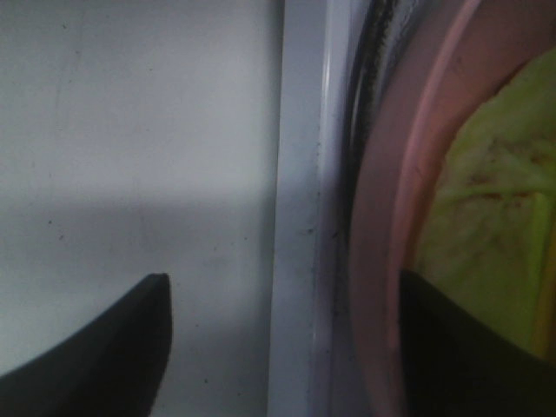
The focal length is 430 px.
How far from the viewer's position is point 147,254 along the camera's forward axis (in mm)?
158

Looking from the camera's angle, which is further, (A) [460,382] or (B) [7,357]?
(B) [7,357]

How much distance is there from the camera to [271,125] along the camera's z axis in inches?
6.75

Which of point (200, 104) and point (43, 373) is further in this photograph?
point (200, 104)

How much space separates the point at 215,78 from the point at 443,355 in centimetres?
12.0

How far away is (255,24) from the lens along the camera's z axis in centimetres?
16.6

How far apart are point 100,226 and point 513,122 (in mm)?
139

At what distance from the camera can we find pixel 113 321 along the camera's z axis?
0.089 m

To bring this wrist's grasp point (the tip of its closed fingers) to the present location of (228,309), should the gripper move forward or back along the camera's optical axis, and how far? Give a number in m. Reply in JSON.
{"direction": "forward", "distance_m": 0.050}

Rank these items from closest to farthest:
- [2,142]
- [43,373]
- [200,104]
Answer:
[43,373] < [2,142] < [200,104]

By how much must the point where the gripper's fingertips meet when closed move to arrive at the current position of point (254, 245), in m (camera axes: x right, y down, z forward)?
(-0.009, -0.010, 0.051)

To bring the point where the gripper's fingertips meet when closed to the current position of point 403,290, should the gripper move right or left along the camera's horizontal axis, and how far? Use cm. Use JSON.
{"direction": "right", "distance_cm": 3.1}

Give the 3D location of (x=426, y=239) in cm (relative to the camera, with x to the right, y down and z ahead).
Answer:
(4.7, 1.5, 13.8)

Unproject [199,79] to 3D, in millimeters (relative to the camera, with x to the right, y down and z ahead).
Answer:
(-29, -41, 160)

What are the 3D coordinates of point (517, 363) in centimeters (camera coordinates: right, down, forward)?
(4.1, 2.9, 7.5)

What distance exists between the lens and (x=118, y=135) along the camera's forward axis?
0.495 ft

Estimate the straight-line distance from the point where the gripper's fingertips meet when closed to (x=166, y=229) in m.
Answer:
0.059

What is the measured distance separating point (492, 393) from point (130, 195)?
125mm

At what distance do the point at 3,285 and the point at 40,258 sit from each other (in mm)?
13

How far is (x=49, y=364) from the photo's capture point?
74 millimetres

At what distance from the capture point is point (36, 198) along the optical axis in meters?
0.142

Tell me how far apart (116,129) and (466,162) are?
0.116 m

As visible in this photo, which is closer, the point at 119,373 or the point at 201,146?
the point at 119,373

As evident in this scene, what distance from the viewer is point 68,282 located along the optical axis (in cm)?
14.8

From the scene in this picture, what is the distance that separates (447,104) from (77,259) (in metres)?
0.131

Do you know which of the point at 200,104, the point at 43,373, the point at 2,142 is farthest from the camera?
the point at 200,104

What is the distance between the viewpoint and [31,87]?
138 millimetres
